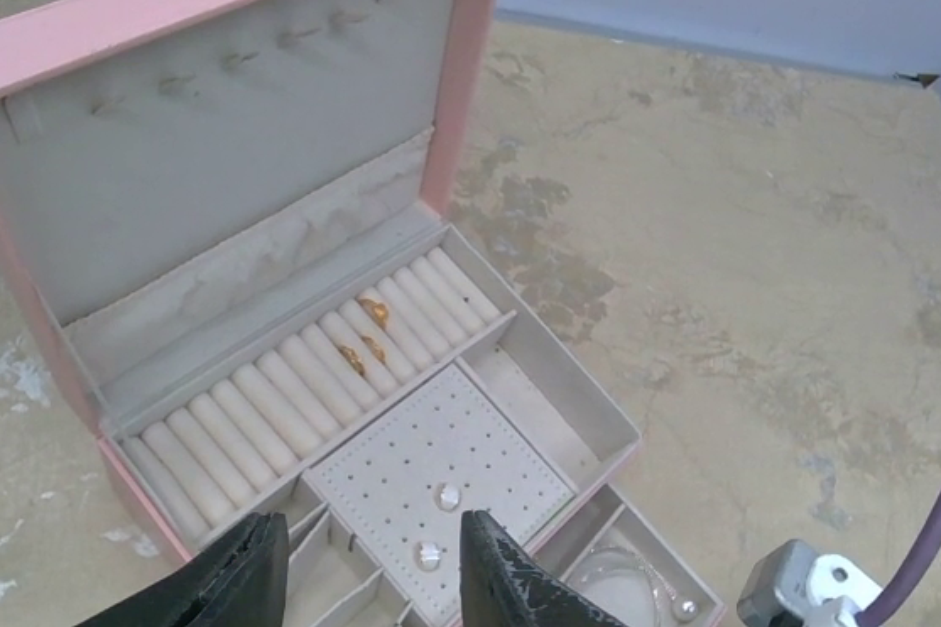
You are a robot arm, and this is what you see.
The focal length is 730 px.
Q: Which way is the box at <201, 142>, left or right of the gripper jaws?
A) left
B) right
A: A
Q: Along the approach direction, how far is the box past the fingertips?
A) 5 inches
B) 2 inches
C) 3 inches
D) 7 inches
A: D
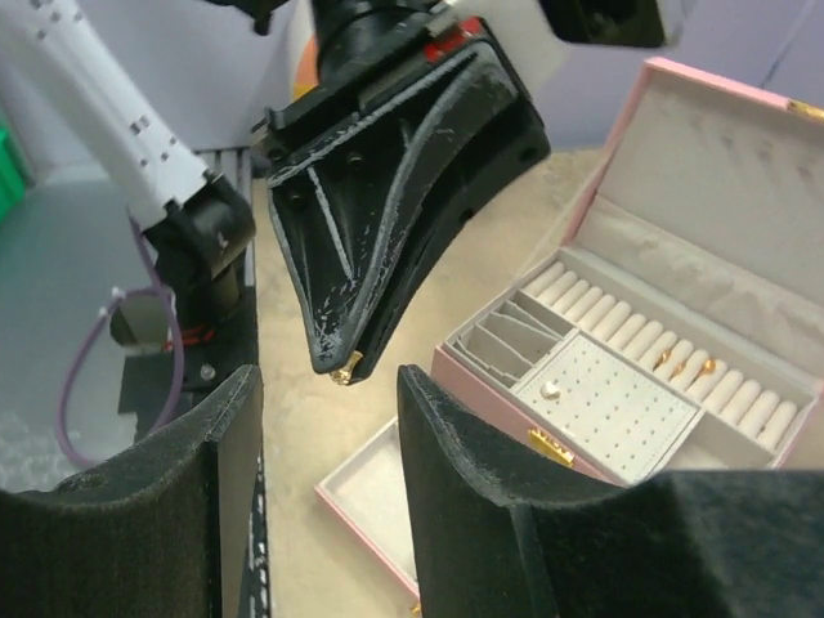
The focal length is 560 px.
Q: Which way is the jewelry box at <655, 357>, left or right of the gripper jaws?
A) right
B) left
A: A
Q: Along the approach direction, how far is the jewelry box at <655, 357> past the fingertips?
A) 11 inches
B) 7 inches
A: B
